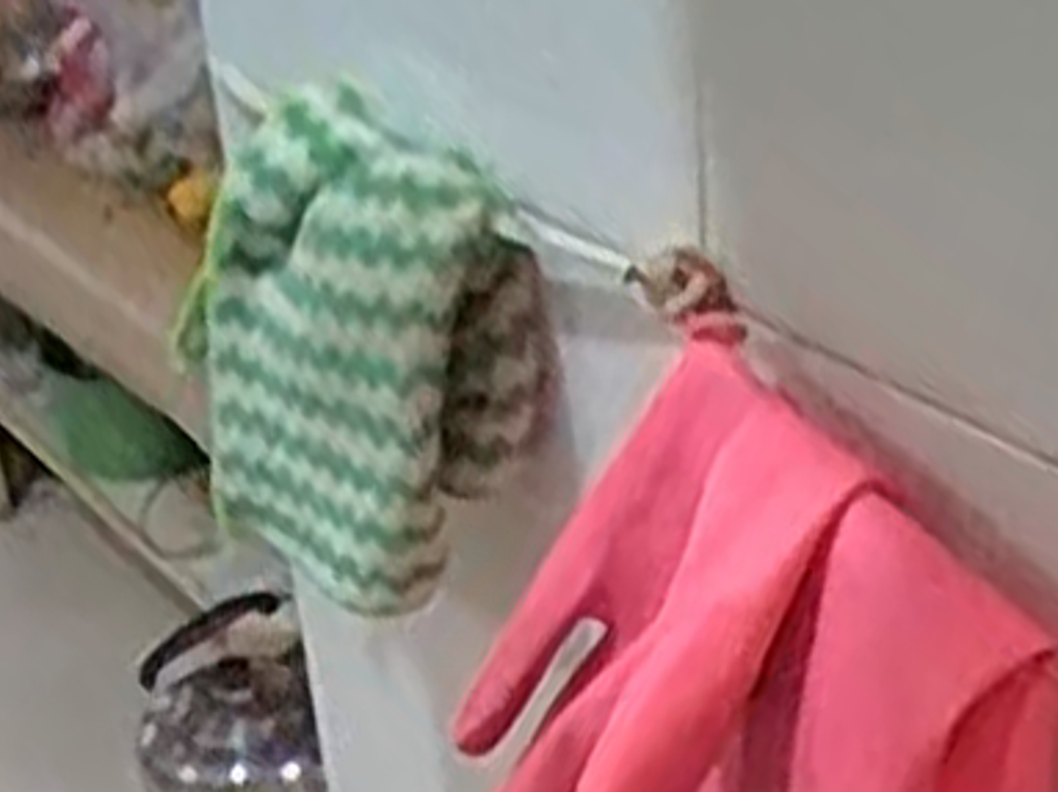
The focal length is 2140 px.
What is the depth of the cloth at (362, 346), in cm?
65.4
